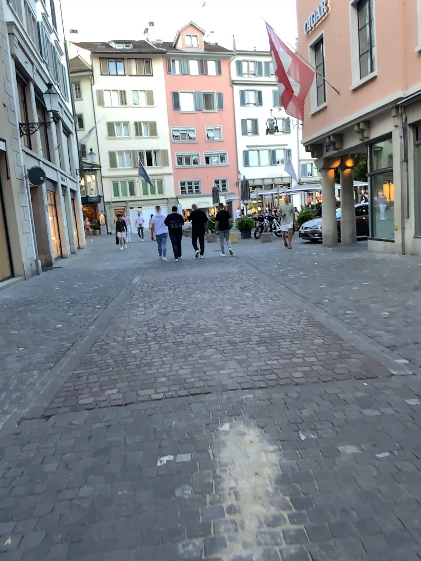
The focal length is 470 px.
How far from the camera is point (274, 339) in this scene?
181 inches

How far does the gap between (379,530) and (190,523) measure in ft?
2.41

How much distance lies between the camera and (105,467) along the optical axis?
2.45 metres

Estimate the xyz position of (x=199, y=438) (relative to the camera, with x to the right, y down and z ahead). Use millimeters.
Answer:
(-57, 928, 2645)

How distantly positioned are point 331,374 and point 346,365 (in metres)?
0.24

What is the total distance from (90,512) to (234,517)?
0.65 m

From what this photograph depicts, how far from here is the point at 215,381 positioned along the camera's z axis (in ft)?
11.7

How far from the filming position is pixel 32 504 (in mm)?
2189

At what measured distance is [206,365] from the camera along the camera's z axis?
3.96 m

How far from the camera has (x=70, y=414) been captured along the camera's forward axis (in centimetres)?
322

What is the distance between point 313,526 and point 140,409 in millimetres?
1574

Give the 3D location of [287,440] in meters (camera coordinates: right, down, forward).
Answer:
(0.42, 0.90, 2.53)

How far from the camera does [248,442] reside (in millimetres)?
2541

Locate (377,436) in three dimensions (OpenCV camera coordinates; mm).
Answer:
(896, 866, 2500)

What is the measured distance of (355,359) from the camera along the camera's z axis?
3816 mm

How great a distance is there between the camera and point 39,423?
3.14 metres
